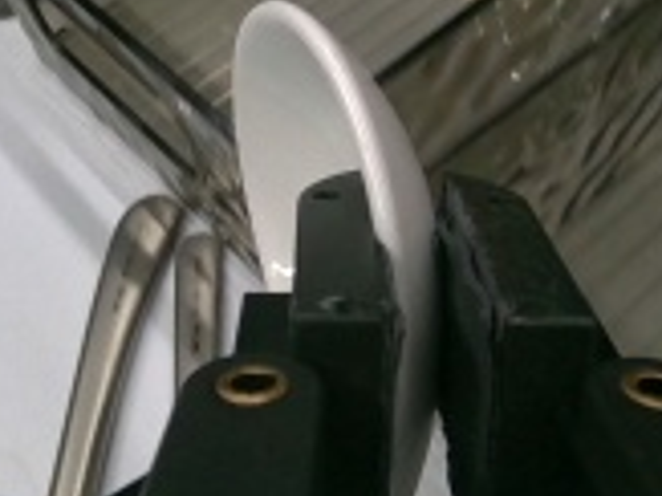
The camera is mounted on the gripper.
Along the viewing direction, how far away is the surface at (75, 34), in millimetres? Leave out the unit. 247
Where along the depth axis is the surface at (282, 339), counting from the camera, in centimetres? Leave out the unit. 8
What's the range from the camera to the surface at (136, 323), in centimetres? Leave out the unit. 24
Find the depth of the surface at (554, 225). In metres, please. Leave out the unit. 0.24
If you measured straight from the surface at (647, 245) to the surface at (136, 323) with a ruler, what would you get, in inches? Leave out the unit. 6
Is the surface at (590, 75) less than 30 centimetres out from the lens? yes
